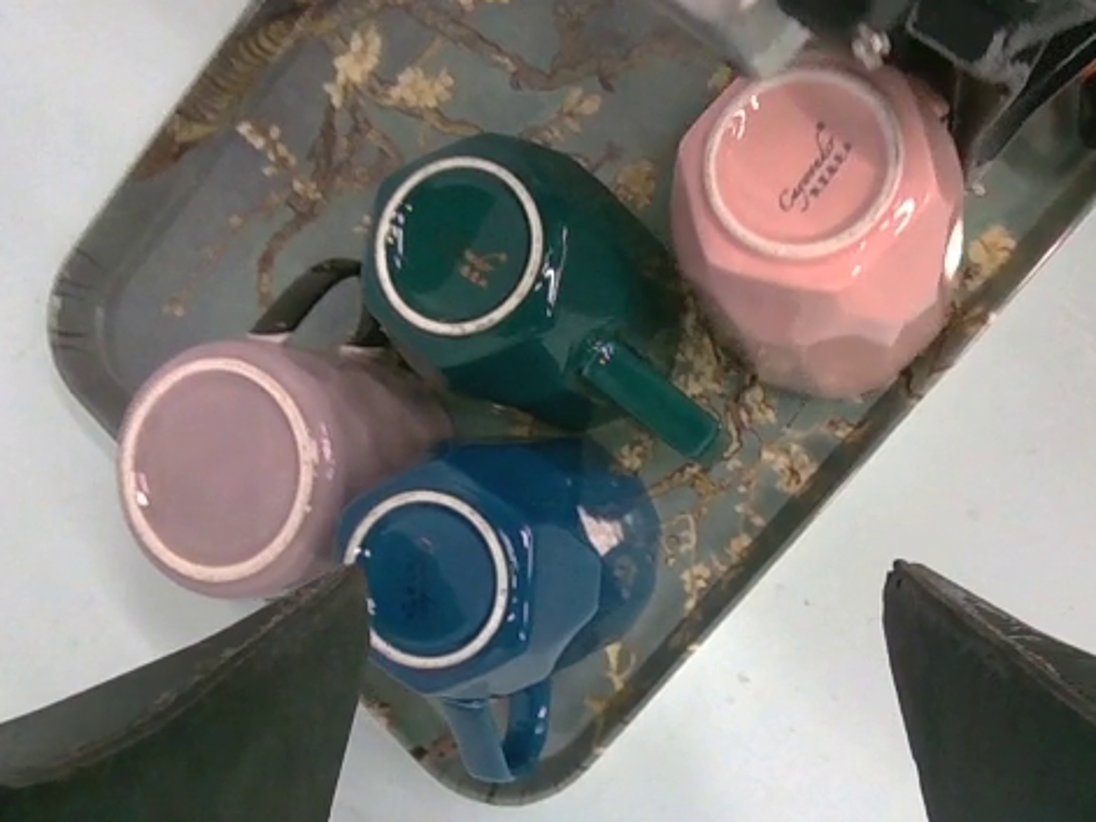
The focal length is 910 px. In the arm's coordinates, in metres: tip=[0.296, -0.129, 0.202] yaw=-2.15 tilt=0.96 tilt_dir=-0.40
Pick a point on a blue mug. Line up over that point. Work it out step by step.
Blue mug: at (506, 560)
Spot straight below the gripper: (754, 553)
Error right in the image ~ -0.051 m
Error up in the image ~ 0.001 m
Image right, in the arm's axes = (cos(yaw), sin(yaw)) = (cos(-2.15), sin(-2.15)) = (-0.547, -0.837)
Image up, in the arm's axes = (-sin(yaw), cos(yaw)) = (0.837, -0.547)
Move = error right * image right + error up * image up = -0.051 * (-0.547, -0.837) + 0.001 * (0.837, -0.547) = (0.029, 0.042) m
Target = tip + move = (0.296, -0.129) + (0.029, 0.042) = (0.325, -0.087) m
Distance to move = sqrt(0.029**2 + 0.042**2) = 0.051 m
Lined up before the move (within 0.02 m)? 0.051 >= 0.02, so no
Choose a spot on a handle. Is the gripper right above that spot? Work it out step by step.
Handle: at (496, 757)
Spot straight below the gripper: (754, 553)
Error right in the image ~ -0.076 m
Error up in the image ~ -0.064 m
Image right, in the arm's axes = (cos(yaw), sin(yaw)) = (cos(-2.15), sin(-2.15)) = (-0.547, -0.837)
Image up, in the arm's axes = (-sin(yaw), cos(yaw)) = (0.837, -0.547)
Move = error right * image right + error up * image up = -0.076 * (-0.547, -0.837) + (-0.064) * (0.837, -0.547) = (-0.012, 0.099) m
Target = tip + move = (0.296, -0.129) + (-0.012, 0.099) = (0.284, -0.030) m
Distance to move = sqrt((-0.012)**2 + 0.099**2) = 0.100 m
Lined up (within 0.02 m)? 0.100 >= 0.02, so no
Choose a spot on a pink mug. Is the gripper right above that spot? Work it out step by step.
Pink mug: at (817, 222)
Spot straight below the gripper: (754, 553)
Error right in the image ~ 0.030 m
Error up in the image ~ 0.083 m
Image right, in the arm's axes = (cos(yaw), sin(yaw)) = (cos(-2.15), sin(-2.15)) = (-0.547, -0.837)
Image up, in the arm's axes = (-sin(yaw), cos(yaw)) = (0.837, -0.547)
Move = error right * image right + error up * image up = 0.030 * (-0.547, -0.837) + 0.083 * (0.837, -0.547) = (0.053, -0.071) m
Target = tip + move = (0.296, -0.129) + (0.053, -0.071) = (0.349, -0.200) m
Distance to move = sqrt(0.053**2 + (-0.071)**2) = 0.089 m
Lined up (within 0.02 m)? 0.089 >= 0.02, so no
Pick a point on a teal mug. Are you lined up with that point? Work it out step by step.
Teal mug: at (513, 275)
Spot straight below the gripper: (754, 553)
Error right in the image ~ -0.049 m
Error up in the image ~ 0.074 m
Image right, in the arm's axes = (cos(yaw), sin(yaw)) = (cos(-2.15), sin(-2.15)) = (-0.547, -0.837)
Image up, in the arm's axes = (-sin(yaw), cos(yaw)) = (0.837, -0.547)
Move = error right * image right + error up * image up = -0.049 * (-0.547, -0.837) + 0.074 * (0.837, -0.547) = (0.089, 0.001) m
Target = tip + move = (0.296, -0.129) + (0.089, 0.001) = (0.385, -0.128) m
Distance to move = sqrt(0.089**2 + 0.001**2) = 0.089 m
Lined up (within 0.02 m)? 0.089 >= 0.02, so no
